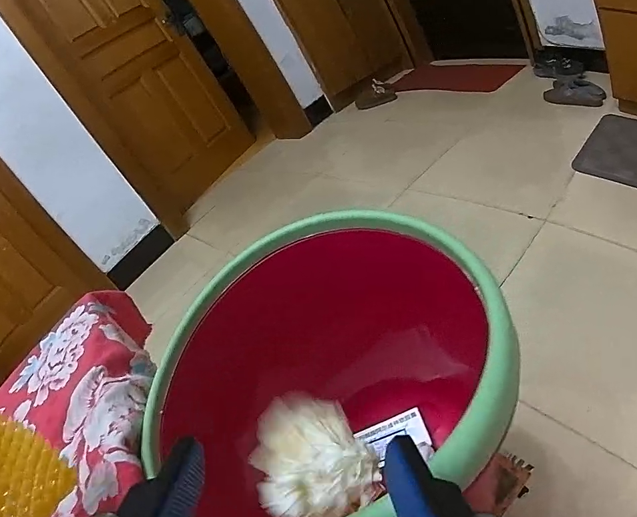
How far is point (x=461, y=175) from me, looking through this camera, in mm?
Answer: The estimated depth of point (x=461, y=175) from the camera is 1282 millimetres.
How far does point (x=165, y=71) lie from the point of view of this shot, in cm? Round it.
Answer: Point (x=165, y=71) is at a depth of 202 centimetres.
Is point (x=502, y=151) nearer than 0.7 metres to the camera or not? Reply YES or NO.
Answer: NO
